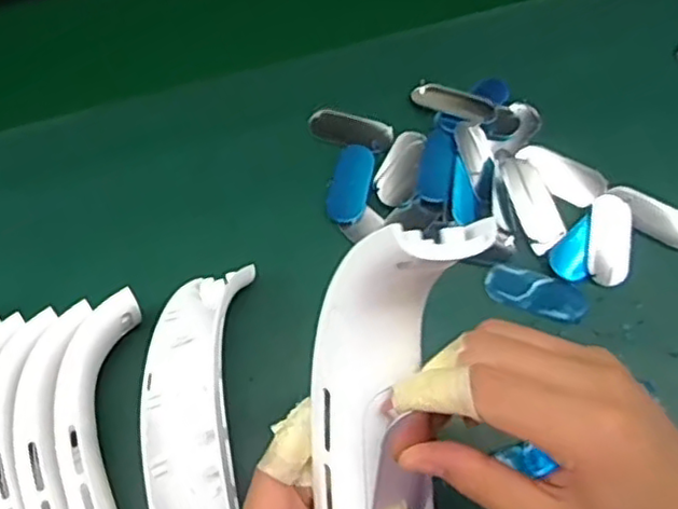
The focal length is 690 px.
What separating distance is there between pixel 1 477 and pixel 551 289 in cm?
33.5

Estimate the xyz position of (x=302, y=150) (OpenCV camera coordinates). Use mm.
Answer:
(-27, -72, 479)

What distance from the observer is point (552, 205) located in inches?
18.49

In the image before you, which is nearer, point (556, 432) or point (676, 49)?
point (556, 432)

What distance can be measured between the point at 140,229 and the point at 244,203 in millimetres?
71

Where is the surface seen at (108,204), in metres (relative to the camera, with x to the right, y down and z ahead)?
(-0.156, -0.034, 0.446)

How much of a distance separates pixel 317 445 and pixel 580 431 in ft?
0.326

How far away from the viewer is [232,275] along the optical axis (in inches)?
16.43

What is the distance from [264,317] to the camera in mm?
434

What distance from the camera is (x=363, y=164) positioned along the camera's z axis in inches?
18.65

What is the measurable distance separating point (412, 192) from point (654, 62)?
7.99 inches

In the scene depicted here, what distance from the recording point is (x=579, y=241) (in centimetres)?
45.5

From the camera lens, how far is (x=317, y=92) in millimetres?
499

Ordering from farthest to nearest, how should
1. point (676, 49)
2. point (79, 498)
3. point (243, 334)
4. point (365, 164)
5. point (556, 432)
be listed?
point (676, 49) → point (365, 164) → point (243, 334) → point (79, 498) → point (556, 432)

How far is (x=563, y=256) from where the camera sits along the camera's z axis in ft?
1.483

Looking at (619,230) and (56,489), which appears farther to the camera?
(619,230)

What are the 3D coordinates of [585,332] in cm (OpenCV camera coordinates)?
(14.3, 4.6, 44.6)

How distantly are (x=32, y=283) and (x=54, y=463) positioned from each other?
11.3 cm

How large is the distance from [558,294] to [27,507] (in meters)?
0.327

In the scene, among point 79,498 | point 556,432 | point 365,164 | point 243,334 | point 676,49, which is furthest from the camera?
point 676,49

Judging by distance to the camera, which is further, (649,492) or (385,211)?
(385,211)

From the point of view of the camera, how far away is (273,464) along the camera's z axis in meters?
0.279

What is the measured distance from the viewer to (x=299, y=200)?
0.462m
